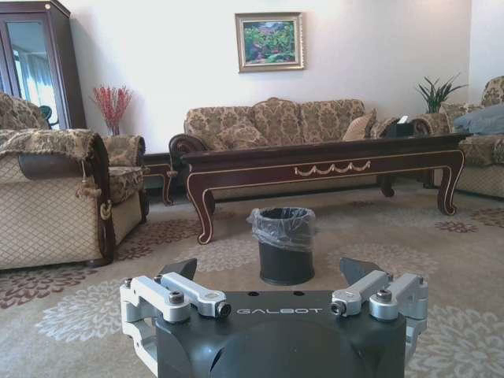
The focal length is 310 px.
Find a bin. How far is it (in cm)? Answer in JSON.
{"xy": [283, 246], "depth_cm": 114.4}
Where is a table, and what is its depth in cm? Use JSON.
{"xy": [331, 157], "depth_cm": 178.0}
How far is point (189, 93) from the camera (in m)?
3.62
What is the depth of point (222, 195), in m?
2.78
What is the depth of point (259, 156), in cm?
171.6
